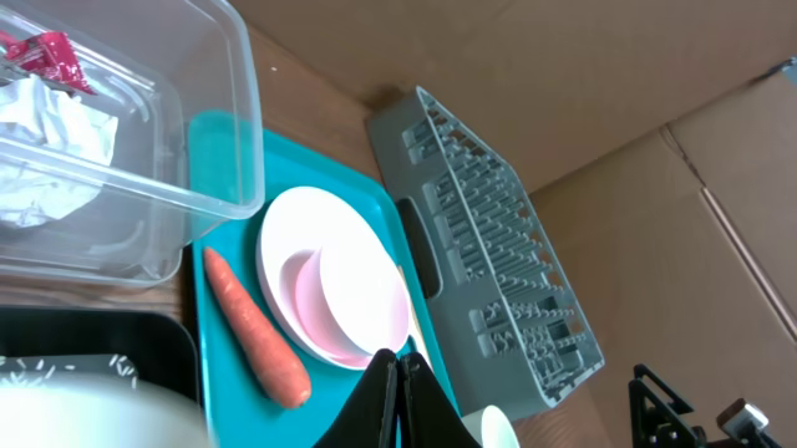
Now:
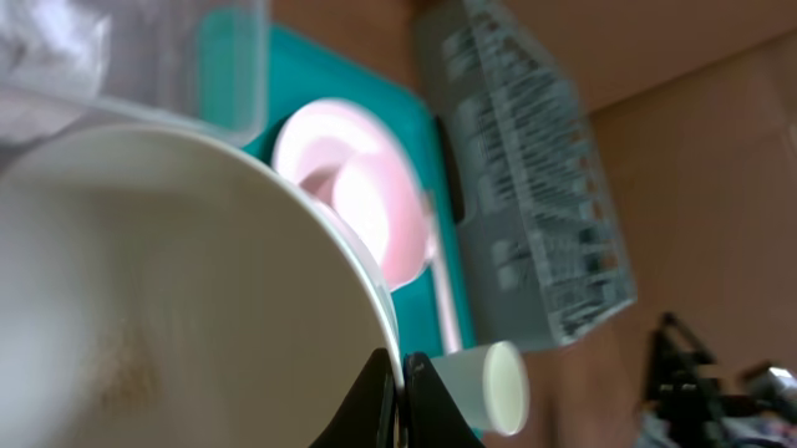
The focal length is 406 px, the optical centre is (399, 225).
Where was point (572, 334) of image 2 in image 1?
[555, 396]
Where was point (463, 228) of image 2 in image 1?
[436, 300]
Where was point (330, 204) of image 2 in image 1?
[314, 279]
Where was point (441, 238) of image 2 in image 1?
[415, 310]
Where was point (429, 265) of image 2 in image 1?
[409, 335]
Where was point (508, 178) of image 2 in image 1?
[472, 251]
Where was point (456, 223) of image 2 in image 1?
[427, 297]
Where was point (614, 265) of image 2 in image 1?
[581, 329]
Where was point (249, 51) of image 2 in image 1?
[248, 138]
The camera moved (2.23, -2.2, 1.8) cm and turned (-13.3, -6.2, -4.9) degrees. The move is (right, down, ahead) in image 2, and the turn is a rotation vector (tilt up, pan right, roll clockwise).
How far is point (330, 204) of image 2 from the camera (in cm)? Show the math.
Match in image 1: (314, 279)
Lens distortion: small
With the camera's turn undone = (314, 279) rotated by (13.3, 6.2, 4.9) degrees = (359, 179)
Parallax in x = 359 - 330 = 29 px
Pixels from centre = 359 - 399 = -40 px
Depth = (focal length * move right - pixels from centre * move ahead) / parallax = (406 * 2.23 - (-40) * 1.8) / 29 = (905.38 - (-72)) / 29 = 977.38 / 29 = 33.7 cm
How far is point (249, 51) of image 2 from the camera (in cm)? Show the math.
Match in image 1: (248, 138)
Lens distortion: small
With the camera's turn undone = (248, 138) rotated by (13.3, 6.2, 4.9) degrees = (298, 25)
Parallax in x = 298 - 249 = 49 px
Pixels from centre = 298 - 399 = -101 px
Depth = (focal length * move right - pixels from centre * move ahead) / parallax = (406 * 2.23 - (-101) * 1.8) / 49 = (905.38 - (-181.8)) / 49 = 1087.18 / 49 = 22.2 cm
